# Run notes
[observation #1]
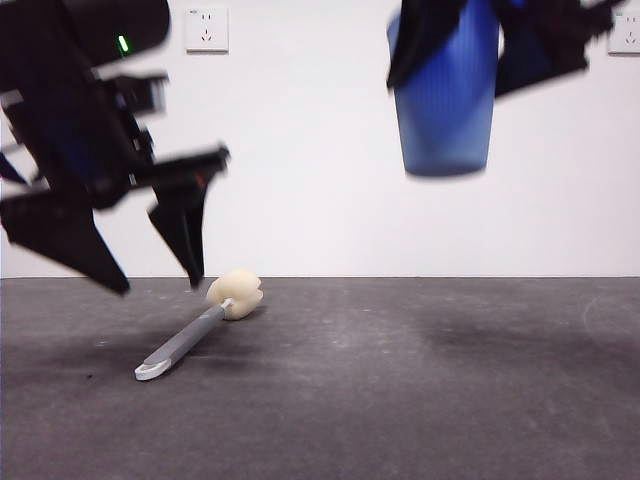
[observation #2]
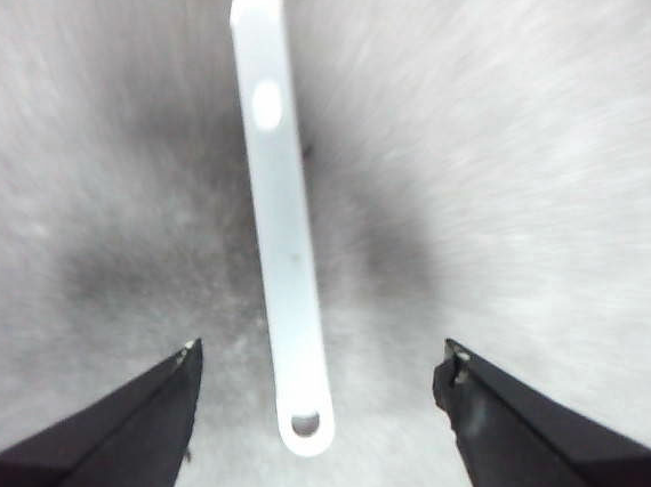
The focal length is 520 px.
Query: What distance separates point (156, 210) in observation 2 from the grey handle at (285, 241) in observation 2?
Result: roughly 0.049 m
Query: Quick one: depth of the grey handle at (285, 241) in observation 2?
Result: roughly 0.193 m
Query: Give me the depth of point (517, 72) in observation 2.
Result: roughly 0.231 m
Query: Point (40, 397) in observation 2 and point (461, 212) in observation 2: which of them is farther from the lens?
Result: point (461, 212) in observation 2
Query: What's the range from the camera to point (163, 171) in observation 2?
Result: roughly 0.194 m
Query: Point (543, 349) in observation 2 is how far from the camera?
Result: roughly 0.211 m
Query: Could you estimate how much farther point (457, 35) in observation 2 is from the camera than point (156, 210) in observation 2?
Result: roughly 0.037 m
